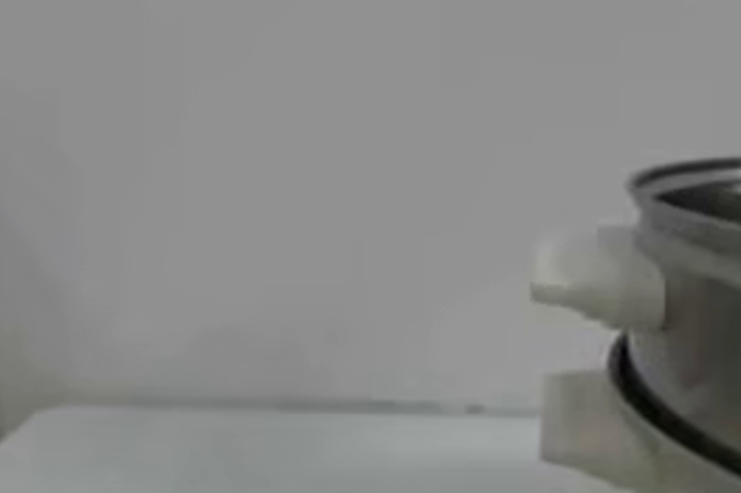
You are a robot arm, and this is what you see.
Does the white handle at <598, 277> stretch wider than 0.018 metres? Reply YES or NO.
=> YES
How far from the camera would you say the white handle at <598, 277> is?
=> The depth is 32.1 centimetres.
